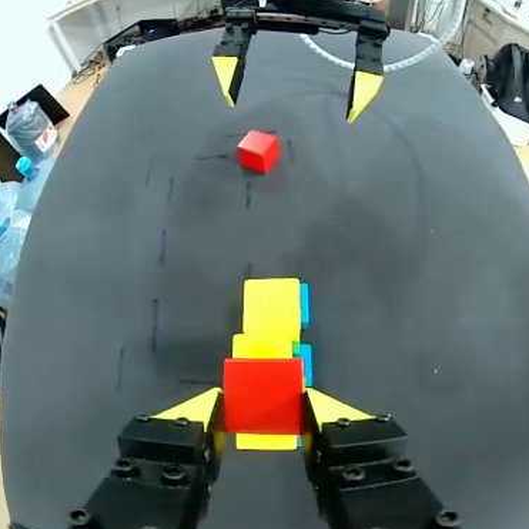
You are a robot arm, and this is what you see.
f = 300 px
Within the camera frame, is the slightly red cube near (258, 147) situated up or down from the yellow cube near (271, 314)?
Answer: up
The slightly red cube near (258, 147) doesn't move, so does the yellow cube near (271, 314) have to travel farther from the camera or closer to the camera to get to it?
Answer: farther
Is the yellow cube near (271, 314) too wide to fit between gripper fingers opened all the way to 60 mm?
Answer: no
